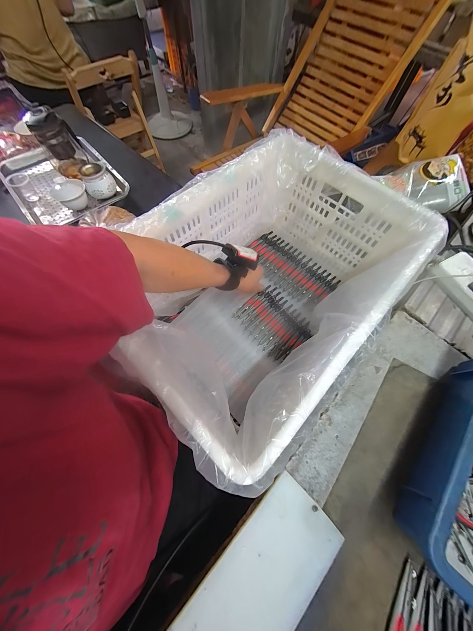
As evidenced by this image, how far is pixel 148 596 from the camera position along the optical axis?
256 mm

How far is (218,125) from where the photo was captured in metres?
1.430

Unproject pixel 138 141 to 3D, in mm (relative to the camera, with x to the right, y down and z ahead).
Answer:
(-648, -1152, 1390)

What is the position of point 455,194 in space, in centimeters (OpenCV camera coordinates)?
(59.9, -33.2, 57.5)

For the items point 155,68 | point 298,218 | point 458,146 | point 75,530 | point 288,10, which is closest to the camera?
point 75,530

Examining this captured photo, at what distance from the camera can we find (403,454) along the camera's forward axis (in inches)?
11.43

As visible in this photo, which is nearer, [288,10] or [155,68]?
[288,10]

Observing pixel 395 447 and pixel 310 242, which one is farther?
pixel 310 242

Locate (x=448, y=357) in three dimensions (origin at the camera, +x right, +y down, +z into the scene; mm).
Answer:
(349, 69, 345)

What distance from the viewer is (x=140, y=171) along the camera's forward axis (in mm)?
740

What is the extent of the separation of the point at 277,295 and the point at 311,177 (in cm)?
25.7

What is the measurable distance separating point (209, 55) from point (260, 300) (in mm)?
1316

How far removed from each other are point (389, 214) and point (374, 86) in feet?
3.284

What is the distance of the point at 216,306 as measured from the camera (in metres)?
0.512

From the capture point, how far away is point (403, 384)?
323 millimetres

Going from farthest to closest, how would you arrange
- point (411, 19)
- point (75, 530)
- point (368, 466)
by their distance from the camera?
point (411, 19), point (368, 466), point (75, 530)

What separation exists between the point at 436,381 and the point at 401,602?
26.8cm

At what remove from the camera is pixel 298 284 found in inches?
21.47

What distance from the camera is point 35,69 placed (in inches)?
40.42

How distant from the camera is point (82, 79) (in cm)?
92.1

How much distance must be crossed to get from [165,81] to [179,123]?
719mm

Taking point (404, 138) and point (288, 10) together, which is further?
point (288, 10)

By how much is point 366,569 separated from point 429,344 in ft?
1.048
